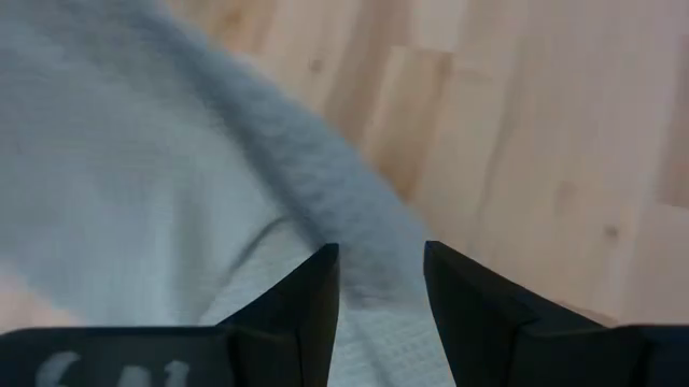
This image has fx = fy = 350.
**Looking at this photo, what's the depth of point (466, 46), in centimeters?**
roughly 24.8 cm

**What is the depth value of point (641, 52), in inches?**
roughly 8.7 in

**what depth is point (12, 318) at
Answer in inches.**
roughly 11.8 in

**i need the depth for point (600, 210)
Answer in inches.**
roughly 8.3 in

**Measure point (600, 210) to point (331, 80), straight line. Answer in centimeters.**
roughly 20.2 cm

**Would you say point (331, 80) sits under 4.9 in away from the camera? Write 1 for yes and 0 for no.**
0

